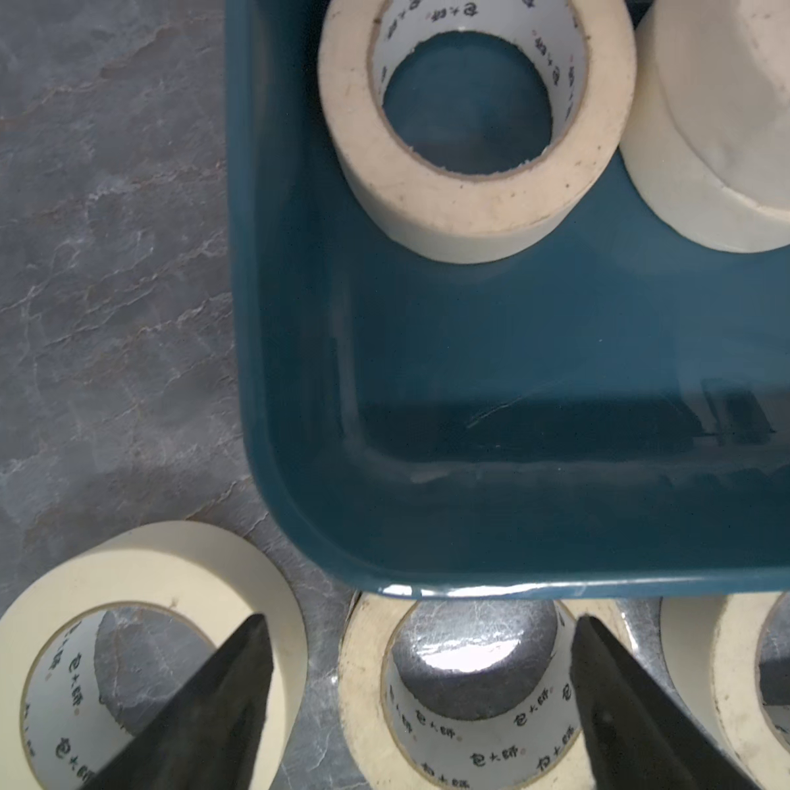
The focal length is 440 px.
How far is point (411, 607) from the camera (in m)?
0.165
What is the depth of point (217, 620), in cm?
16.3
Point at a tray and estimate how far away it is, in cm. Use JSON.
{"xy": [619, 413], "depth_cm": 20.0}
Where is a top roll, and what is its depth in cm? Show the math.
Pixel: (456, 218)
Edges: (330, 131), (621, 131)
Span in pixels = 621 − 330 = 291 px
Real span ≈ 10.5 cm
Depth = focal length × real span ÷ span in pixels = 440 × 10.5 ÷ 291 = 15.9 cm
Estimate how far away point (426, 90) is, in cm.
19.6
